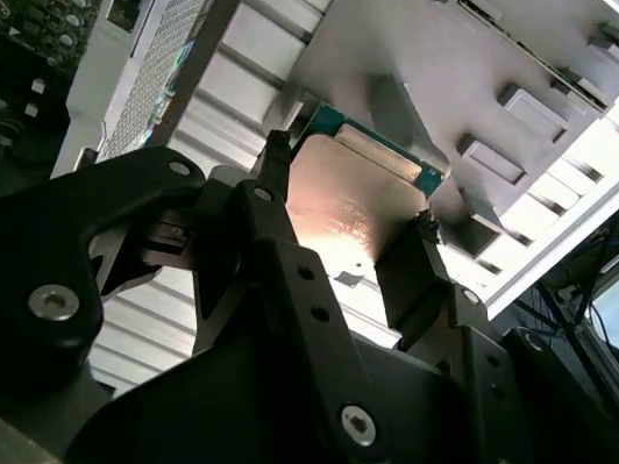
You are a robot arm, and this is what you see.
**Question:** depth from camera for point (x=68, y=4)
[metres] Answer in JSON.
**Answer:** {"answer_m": 0.305}

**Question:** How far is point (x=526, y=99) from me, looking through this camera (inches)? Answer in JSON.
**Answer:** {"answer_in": 13.2}

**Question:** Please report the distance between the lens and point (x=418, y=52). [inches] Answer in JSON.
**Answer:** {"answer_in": 13.1}

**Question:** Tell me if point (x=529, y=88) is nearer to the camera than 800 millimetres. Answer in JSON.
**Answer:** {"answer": true}

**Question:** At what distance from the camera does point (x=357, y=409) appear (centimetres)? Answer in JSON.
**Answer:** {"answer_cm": 6.5}

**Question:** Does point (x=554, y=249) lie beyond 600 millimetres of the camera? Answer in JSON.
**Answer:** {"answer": false}

